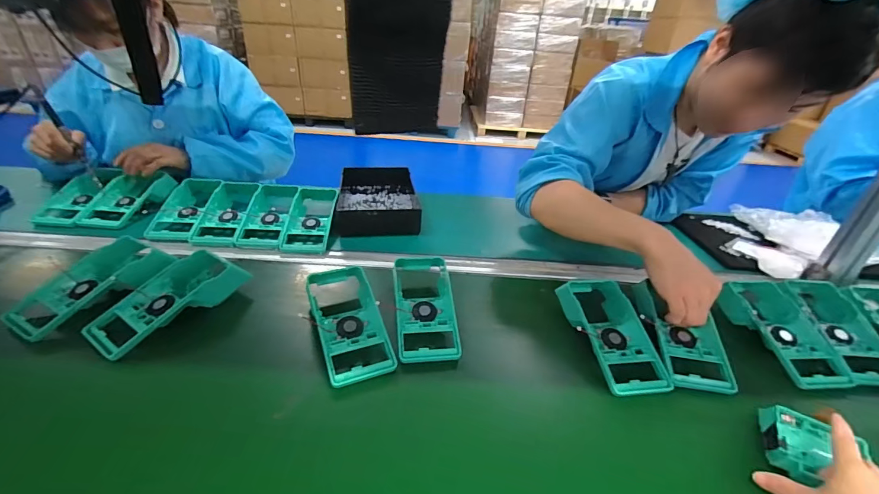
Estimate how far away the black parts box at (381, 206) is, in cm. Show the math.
Edges: (334, 209), (421, 208)
Actual span ≈ 18.9 cm
Span in the image = √((421 - 334)² + (209 - 208)²) = 87 px
Focal length ≈ 380 px
Depth = focal length · actual span / span in the image = 380 · 18.9 / 87 = 82.6 cm
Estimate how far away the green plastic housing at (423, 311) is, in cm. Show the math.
Edges: (423, 257), (430, 362)
Actual span ≈ 15.0 cm
Span in the image = √((430 - 423)² + (362 - 257)²) = 105 px
Depth = focal length · actual span / span in the image = 380 · 15.0 / 105 = 54.3 cm
